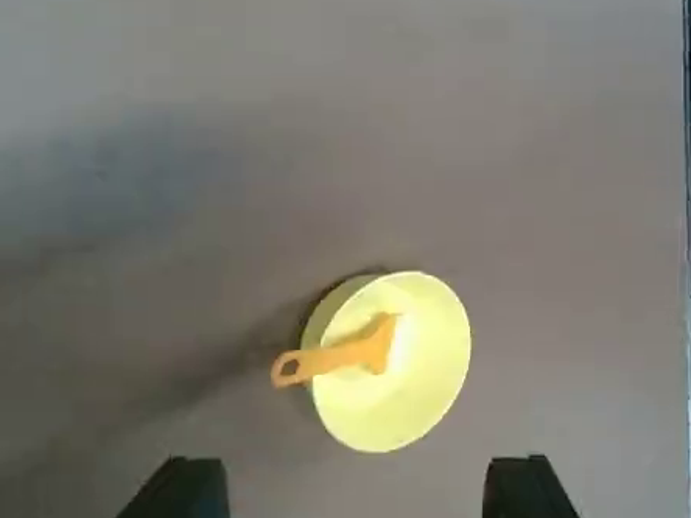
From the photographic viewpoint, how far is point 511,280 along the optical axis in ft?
1.556

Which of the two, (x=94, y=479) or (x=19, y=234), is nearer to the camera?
(x=19, y=234)

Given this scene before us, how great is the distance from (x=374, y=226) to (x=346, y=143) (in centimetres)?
5.8

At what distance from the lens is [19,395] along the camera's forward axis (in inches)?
12.59

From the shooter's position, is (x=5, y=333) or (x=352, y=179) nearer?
(x=5, y=333)

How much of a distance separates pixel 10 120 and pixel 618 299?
493 millimetres

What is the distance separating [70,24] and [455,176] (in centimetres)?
25.0

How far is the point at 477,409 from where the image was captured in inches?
18.94

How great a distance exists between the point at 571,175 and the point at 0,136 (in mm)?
397

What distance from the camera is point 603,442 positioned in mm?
577

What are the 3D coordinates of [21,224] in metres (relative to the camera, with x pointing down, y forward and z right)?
(-0.016, 0.308, -0.157)

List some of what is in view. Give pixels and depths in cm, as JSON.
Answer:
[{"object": "table", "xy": [131, 11], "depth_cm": 31.6}]

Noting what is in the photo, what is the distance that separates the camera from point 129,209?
0.330 meters

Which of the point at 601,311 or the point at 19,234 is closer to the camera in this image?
the point at 19,234

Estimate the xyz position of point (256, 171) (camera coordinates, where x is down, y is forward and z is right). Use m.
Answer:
(-0.051, 0.360, -0.051)

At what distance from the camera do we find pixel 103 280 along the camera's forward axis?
33.0cm

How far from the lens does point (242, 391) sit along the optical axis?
37.9cm

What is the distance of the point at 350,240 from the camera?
397 millimetres
